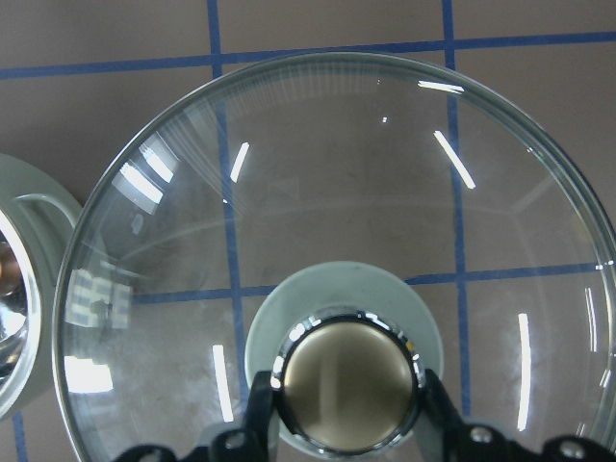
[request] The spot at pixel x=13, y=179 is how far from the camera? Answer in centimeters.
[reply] 36.9 centimeters
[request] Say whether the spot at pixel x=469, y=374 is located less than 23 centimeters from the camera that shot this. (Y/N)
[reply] N
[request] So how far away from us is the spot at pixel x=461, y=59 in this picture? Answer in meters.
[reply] 0.449 meters
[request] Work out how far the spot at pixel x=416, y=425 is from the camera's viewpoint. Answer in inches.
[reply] 5.9 inches
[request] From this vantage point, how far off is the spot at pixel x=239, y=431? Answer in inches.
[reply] 4.4 inches
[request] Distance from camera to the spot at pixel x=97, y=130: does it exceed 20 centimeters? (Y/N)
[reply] Y
